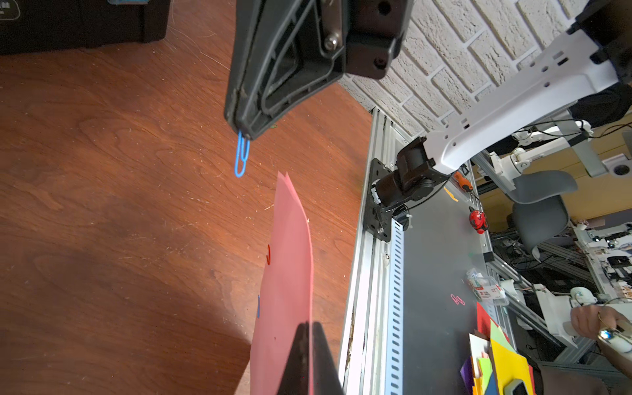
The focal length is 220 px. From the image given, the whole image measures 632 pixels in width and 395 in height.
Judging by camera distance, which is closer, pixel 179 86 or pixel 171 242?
pixel 171 242

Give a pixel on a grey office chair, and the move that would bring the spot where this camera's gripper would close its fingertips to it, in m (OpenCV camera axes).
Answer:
(540, 211), offset (1.342, -0.007, 1.199)

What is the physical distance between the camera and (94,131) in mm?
250

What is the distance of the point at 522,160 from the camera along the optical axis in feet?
3.37

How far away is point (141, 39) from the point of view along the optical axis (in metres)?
0.32

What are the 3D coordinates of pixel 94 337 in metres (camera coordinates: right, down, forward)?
(-0.190, 0.109, 0.194)

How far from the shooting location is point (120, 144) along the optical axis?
10.21 inches

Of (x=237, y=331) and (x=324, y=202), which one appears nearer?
(x=237, y=331)

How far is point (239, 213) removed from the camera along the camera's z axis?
307 mm

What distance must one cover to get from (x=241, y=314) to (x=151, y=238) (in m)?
0.13

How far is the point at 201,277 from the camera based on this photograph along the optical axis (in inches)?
10.01

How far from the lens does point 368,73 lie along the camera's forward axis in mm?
147

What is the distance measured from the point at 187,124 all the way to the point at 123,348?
254mm

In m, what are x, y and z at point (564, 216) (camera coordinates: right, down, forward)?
(1.386, 0.062, 1.210)

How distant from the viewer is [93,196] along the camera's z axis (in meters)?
0.23

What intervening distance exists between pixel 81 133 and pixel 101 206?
0.08 metres

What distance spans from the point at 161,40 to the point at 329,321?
473 millimetres

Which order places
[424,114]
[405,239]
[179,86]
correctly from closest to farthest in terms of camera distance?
[179,86], [405,239], [424,114]
